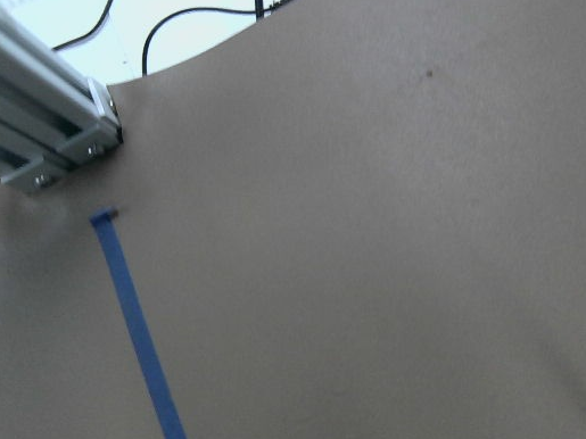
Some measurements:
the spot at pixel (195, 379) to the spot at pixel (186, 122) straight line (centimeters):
13.5
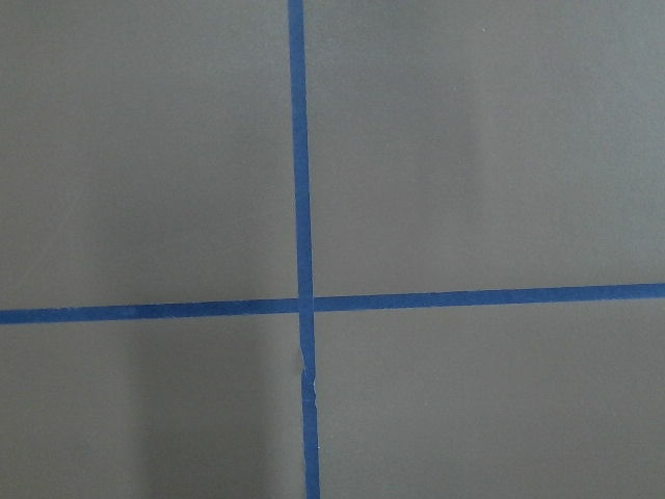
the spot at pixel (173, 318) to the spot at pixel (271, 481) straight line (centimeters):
13.2
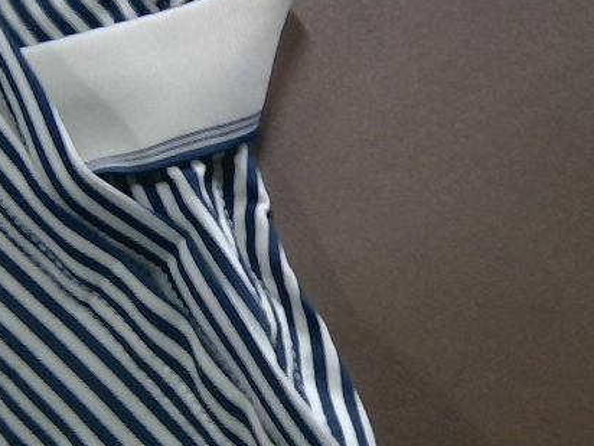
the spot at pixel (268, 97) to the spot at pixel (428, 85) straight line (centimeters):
4.1
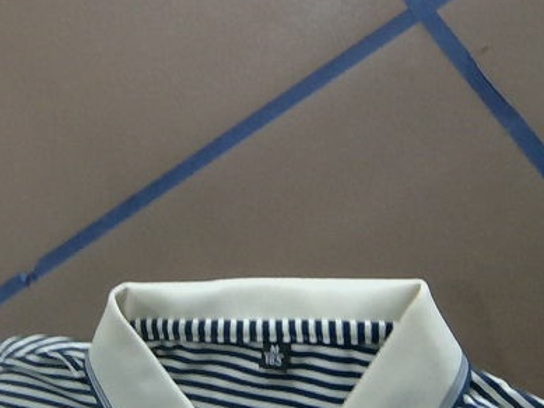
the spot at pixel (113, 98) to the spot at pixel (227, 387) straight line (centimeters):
17.9
